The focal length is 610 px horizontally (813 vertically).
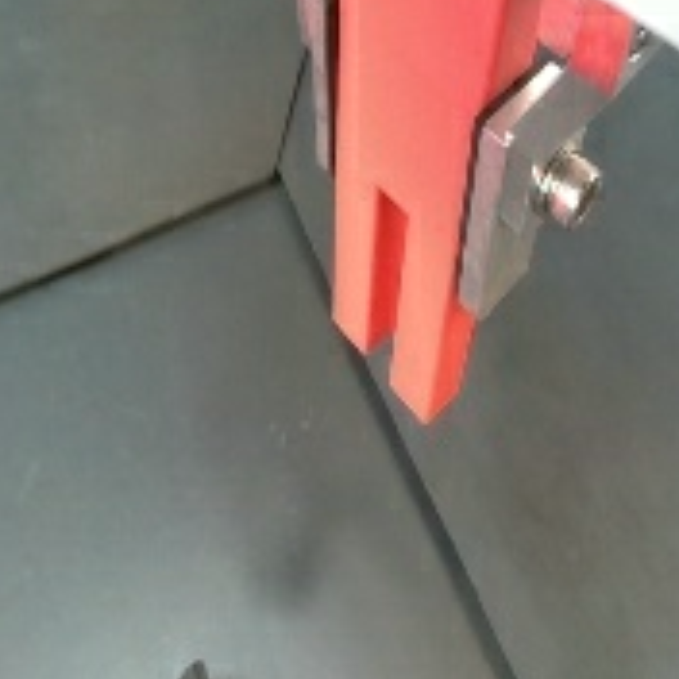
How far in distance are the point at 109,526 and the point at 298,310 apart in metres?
0.135

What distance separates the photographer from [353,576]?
296mm

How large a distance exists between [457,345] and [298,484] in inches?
7.05

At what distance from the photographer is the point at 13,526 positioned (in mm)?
306

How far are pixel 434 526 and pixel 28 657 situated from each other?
19.3 centimetres

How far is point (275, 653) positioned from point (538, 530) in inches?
4.99

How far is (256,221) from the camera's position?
1.295 ft

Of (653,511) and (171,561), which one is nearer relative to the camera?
(653,511)

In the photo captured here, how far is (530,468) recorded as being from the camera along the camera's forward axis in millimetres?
271

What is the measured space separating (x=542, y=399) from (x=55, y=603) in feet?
0.776

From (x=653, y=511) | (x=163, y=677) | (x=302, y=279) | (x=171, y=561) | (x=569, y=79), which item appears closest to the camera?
(x=569, y=79)

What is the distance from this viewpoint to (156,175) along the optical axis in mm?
376

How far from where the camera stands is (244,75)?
1.256 feet

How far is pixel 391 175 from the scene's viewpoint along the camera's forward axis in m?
0.137

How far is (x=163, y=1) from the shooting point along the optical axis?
0.361 metres

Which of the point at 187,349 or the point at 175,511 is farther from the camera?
the point at 187,349

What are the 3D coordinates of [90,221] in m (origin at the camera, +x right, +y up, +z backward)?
(-0.148, 0.053, -0.369)

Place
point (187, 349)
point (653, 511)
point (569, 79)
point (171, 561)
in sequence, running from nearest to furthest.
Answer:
point (569, 79) < point (653, 511) < point (171, 561) < point (187, 349)

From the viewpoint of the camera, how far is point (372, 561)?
0.299 m

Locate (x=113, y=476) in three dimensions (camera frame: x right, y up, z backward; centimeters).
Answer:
(-11.5, -5.3, -31.8)

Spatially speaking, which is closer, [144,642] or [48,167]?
[144,642]

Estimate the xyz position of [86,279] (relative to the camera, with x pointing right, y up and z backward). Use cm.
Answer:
(-15.2, 2.7, -37.3)

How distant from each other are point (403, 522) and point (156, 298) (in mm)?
177
